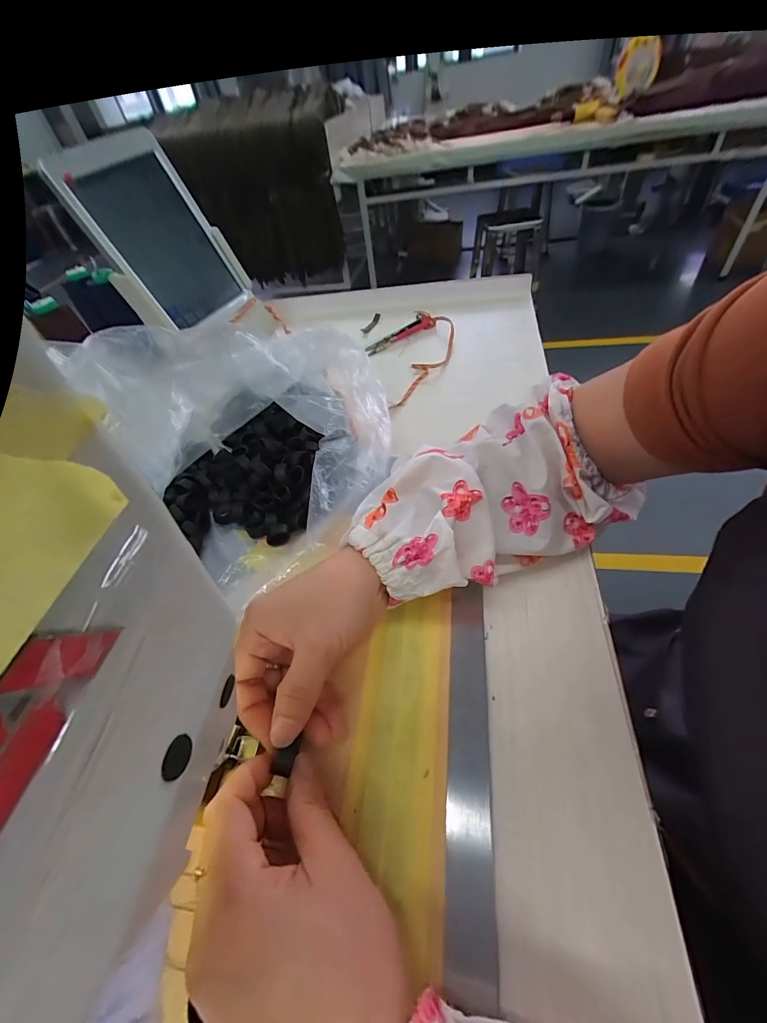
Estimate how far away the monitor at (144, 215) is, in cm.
47.2
